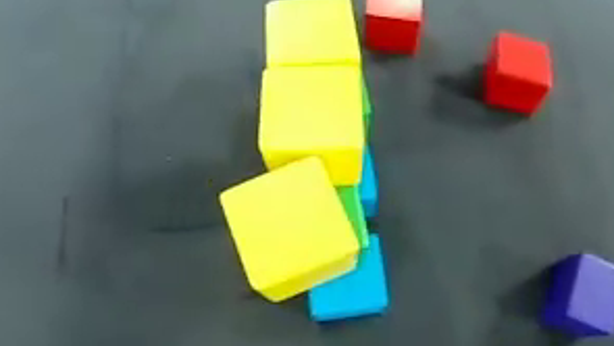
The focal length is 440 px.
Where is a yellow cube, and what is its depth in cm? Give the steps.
Position in the image: (290, 228)
Opposite edges: (238, 252), (341, 207)
Apparent size = √((341 - 238)² + (252 - 207)²) = 112 px
Real size ≈ 3.1 cm
Depth = focal length · real size / apparent size = 440 · 3.1 / 112 = 12.2 cm
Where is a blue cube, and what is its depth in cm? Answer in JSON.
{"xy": [359, 292], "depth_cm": 16.7}
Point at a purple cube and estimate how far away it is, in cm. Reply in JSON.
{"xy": [585, 297], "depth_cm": 14.9}
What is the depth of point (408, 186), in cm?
20.9
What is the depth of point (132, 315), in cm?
20.8
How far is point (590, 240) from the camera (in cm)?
18.4
